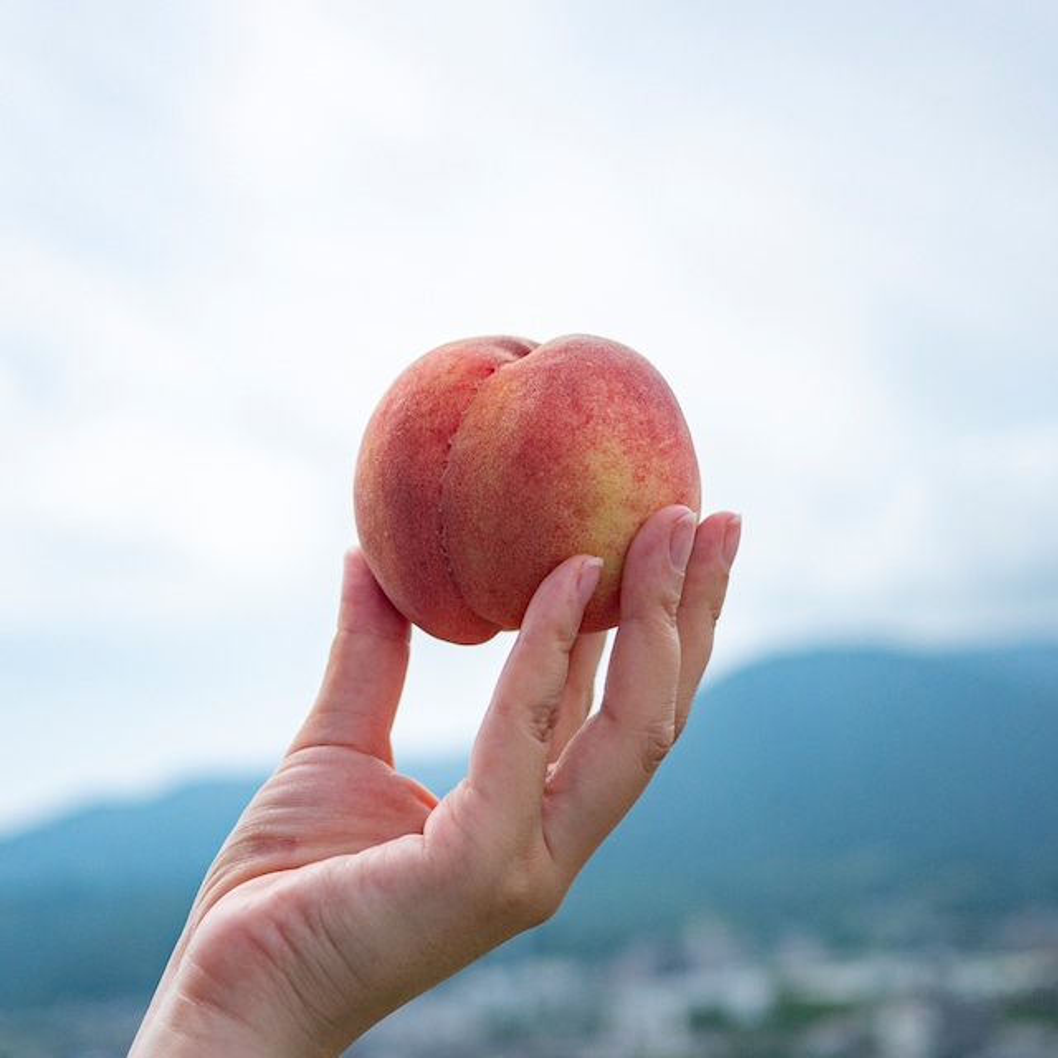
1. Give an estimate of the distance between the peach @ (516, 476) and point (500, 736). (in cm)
5.8 cm
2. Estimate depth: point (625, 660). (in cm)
39.2 cm
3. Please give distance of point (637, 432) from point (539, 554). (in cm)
3.5 cm
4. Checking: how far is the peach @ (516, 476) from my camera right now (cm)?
39.7 cm
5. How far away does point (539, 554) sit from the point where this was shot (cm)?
39.8 cm
